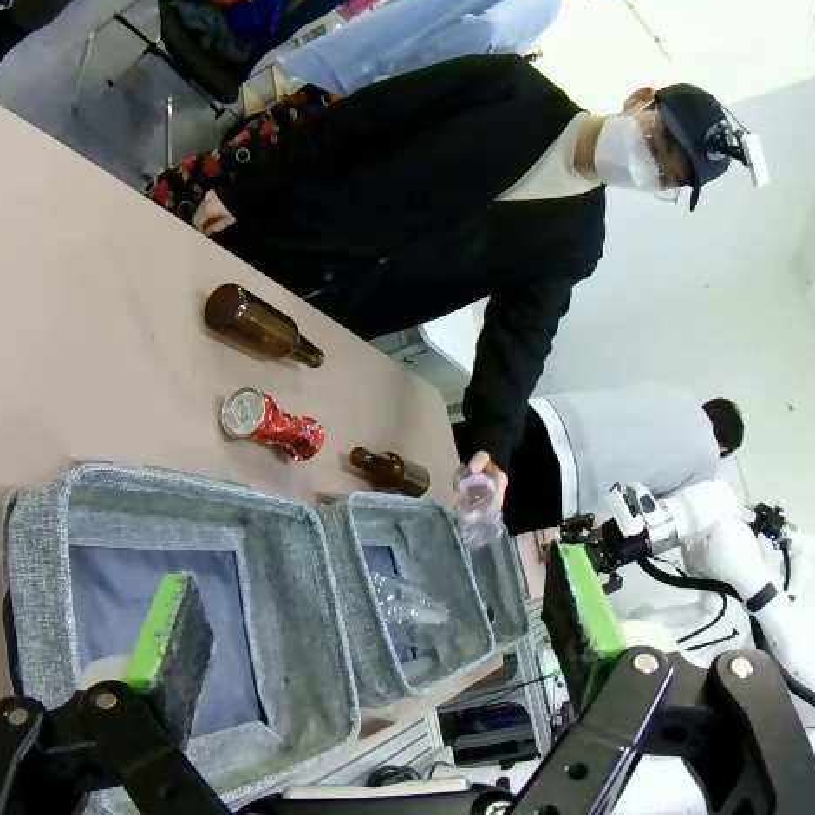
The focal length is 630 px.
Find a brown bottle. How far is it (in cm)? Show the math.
Location: (238, 312)
Endpoints: (255, 350), (275, 309)
Size in the image = sqrt((275 - 255)**2 + (350 - 309)**2) = 46 px
True size ~ 5.0 cm
Distance = focal length * true size / size in the image = 630 * 5.0 / 46 = 68.5 cm
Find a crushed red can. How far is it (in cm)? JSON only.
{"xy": [254, 417], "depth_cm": 60.8}
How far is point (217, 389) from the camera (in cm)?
63.5
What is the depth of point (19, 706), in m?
0.090
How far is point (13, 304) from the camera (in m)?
0.426
